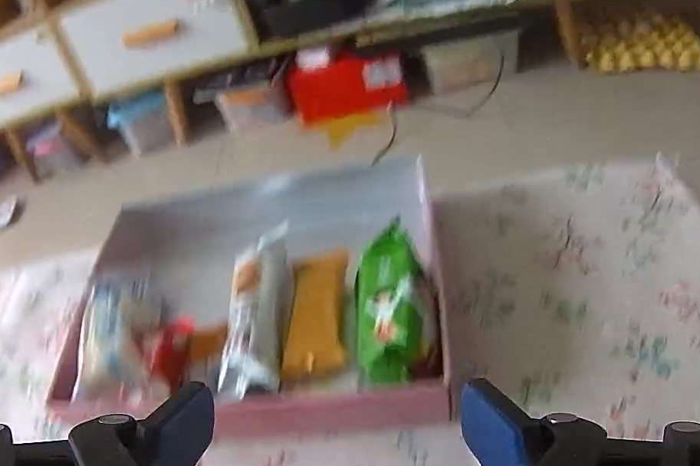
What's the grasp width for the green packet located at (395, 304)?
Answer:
Approximately 0.04 m.
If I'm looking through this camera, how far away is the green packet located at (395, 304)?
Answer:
Approximately 0.30 m.
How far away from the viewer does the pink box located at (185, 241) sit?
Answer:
Approximately 0.45 m.
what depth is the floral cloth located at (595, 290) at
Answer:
Approximately 0.33 m.
